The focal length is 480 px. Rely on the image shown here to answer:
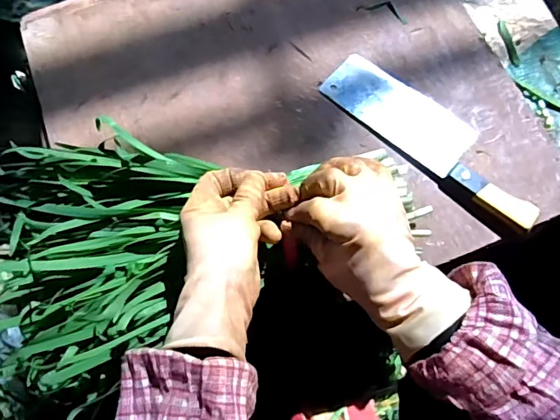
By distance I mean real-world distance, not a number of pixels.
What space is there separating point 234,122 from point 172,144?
0.243 ft

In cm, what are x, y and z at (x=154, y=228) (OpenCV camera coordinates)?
(-11.9, 1.7, 45.1)

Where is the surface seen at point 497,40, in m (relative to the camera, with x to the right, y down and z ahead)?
(0.268, -0.208, 0.586)

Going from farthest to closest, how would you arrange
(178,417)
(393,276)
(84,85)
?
(84,85) → (393,276) → (178,417)

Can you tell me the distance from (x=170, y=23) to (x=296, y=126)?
213 millimetres

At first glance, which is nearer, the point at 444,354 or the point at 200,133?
the point at 444,354

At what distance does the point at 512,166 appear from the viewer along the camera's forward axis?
1.720 ft

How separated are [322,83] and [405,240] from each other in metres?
0.25

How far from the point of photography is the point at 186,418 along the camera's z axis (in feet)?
1.01

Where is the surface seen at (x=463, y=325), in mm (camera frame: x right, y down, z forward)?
(130, 82, 338)

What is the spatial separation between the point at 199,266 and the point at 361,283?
123mm

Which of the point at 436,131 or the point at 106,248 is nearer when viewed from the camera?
the point at 106,248

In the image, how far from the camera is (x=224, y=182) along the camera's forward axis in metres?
0.41

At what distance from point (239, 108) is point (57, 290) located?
27.1cm

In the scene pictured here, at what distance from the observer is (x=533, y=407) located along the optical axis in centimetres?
31.0

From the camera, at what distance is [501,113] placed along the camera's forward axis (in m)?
0.54

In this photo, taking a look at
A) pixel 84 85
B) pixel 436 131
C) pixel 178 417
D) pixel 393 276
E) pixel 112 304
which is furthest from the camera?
pixel 84 85

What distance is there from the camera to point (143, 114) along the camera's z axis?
0.55 meters

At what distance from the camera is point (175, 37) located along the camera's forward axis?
0.59 metres

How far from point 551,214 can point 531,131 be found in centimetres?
9.8

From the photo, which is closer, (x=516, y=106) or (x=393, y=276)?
(x=393, y=276)

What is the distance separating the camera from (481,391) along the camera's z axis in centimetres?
32.9

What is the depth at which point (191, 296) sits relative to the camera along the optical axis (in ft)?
1.12
